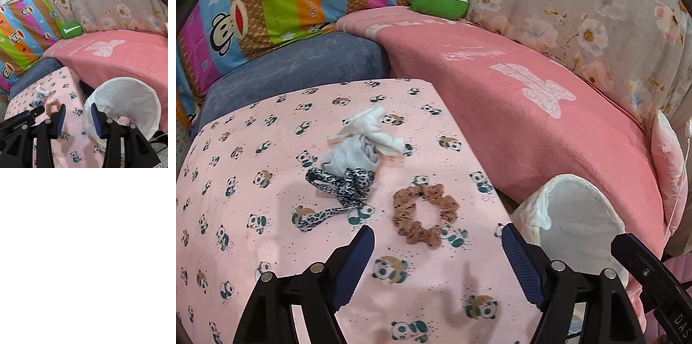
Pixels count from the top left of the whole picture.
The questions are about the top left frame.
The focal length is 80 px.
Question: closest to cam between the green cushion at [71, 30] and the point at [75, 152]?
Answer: The point at [75, 152]

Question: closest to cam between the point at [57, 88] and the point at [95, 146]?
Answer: The point at [95, 146]

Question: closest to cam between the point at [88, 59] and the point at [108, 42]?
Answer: The point at [88, 59]

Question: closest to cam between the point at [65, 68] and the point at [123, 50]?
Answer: The point at [123, 50]

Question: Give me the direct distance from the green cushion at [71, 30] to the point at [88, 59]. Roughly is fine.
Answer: Approximately 91 centimetres

